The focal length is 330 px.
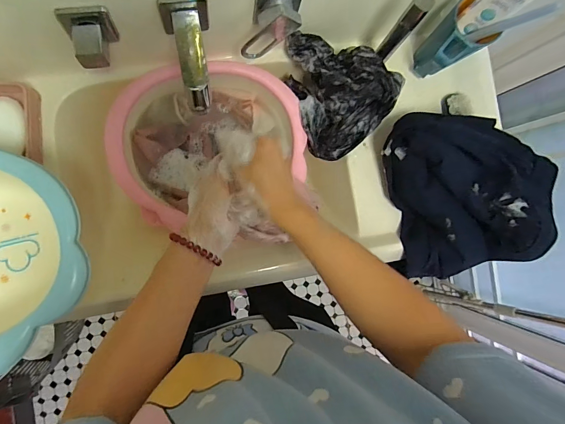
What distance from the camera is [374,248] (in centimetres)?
57.6

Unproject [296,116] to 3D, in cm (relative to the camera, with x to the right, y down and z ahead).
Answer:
(2.1, -15.6, 54.9)

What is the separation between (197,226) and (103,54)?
0.25 metres

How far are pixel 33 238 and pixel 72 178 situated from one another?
0.359 feet

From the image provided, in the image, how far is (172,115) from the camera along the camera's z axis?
22.26 inches

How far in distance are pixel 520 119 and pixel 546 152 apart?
141 millimetres

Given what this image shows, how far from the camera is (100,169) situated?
0.56m

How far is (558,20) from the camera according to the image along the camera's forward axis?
0.86 m

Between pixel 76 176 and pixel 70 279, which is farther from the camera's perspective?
pixel 76 176

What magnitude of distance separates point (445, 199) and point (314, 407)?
1.224ft

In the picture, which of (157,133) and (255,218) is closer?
(255,218)

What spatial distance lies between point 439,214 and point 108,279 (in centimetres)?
53.4

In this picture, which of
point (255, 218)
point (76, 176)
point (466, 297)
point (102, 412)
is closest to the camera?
point (102, 412)

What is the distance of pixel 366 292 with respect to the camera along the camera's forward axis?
1.139 ft

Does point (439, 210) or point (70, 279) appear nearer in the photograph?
point (70, 279)

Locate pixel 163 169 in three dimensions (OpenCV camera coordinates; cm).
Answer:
(-20.1, -7.0, 54.2)

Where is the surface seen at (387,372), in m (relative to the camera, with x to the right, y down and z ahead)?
(0.087, 0.136, 0.293)

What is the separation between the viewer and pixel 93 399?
0.27 meters

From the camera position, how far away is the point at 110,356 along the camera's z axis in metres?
0.29

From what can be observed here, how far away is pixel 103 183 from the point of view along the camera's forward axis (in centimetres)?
56.7

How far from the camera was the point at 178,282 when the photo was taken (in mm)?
335

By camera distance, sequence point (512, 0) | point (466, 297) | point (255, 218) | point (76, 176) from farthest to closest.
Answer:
1. point (466, 297)
2. point (76, 176)
3. point (512, 0)
4. point (255, 218)

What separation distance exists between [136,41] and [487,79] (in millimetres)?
572
